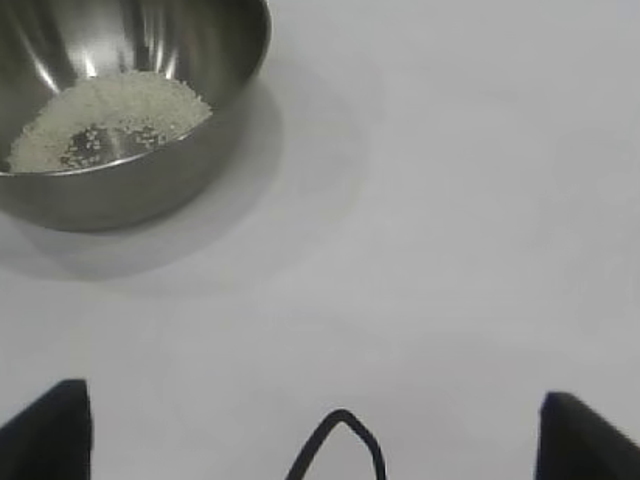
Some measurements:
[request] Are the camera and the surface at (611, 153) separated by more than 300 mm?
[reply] Yes.
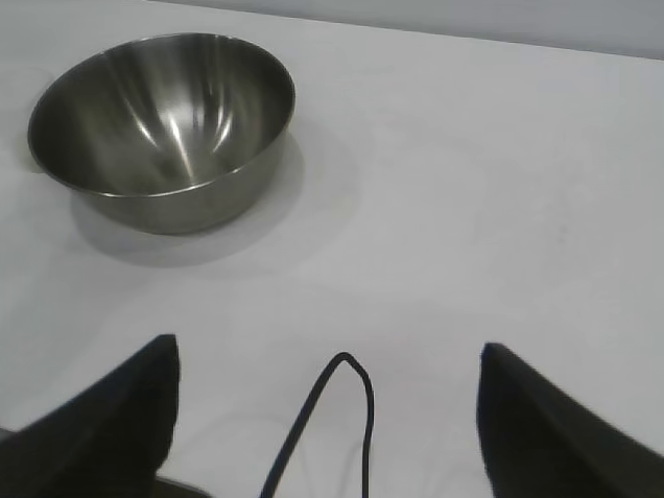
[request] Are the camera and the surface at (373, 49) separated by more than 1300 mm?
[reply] No.
